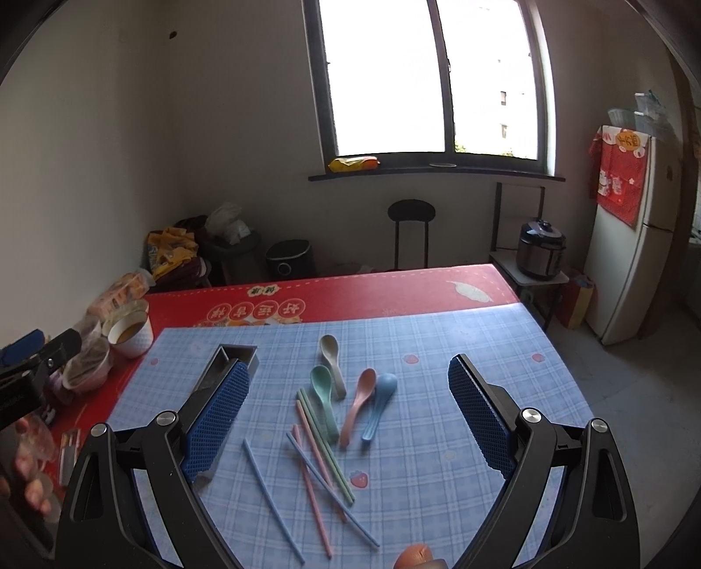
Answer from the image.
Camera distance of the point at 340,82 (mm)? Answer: 1149
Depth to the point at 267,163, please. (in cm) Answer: 125.9
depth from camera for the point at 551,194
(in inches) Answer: 49.2
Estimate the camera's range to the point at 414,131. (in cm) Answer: 128.7
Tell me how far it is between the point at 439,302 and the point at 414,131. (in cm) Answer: 113.5
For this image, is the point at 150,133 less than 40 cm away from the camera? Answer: No
